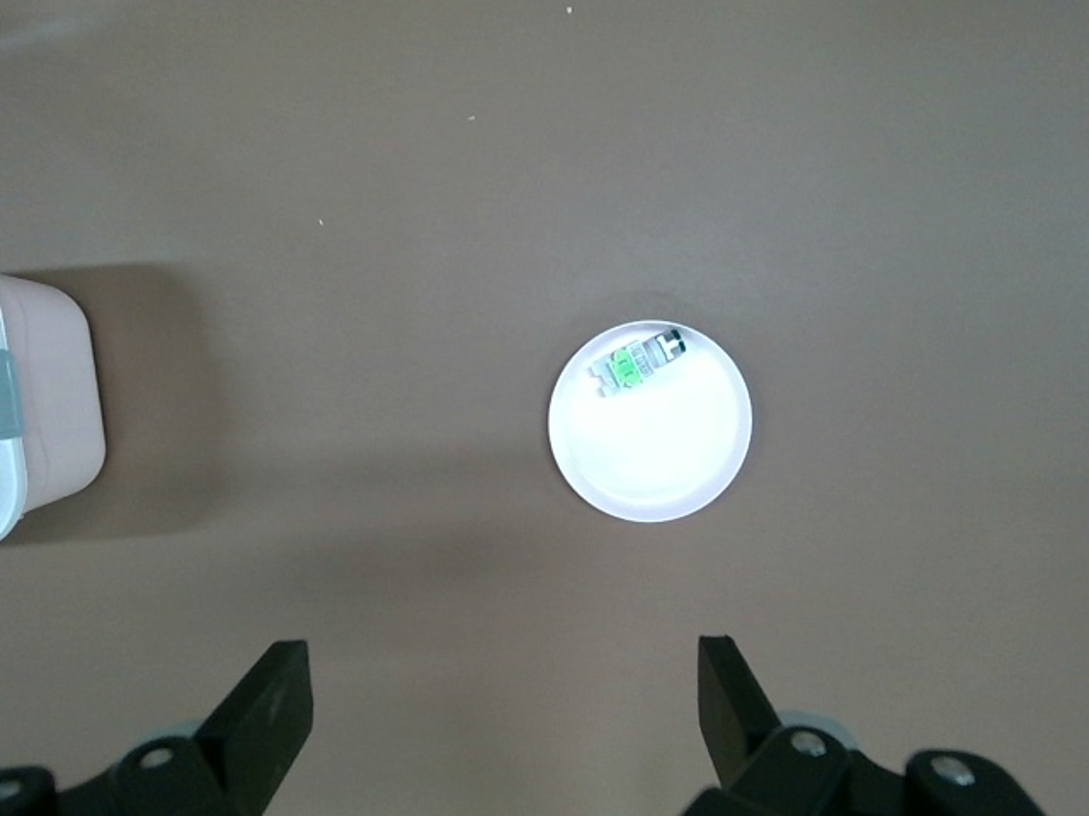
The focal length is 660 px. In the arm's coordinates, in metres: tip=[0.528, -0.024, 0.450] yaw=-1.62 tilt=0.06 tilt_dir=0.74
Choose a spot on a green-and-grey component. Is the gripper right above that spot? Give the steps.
Green-and-grey component: at (621, 369)
Spot straight below the gripper: (551, 439)
Error right in the image: about 0.063 m
Error up in the image: about 0.062 m
Image right, in the arm's axes = (cos(yaw), sin(yaw)) = (cos(-1.62), sin(-1.62)) = (-0.049, -0.999)
Image up, in the arm's axes = (-sin(yaw), cos(yaw)) = (0.999, -0.049)
Move = error right * image right + error up * image up = 0.063 * (-0.049, -0.999) + 0.062 * (0.999, -0.049) = (0.059, -0.066) m
New position = tip + move = (0.528, -0.024) + (0.059, -0.066) = (0.587, -0.090) m
Distance to move = sqrt(0.059^2 + (-0.066)^2) = 0.089 m
Lined up (within 0.02 m)? 0.089 >= 0.02, so no
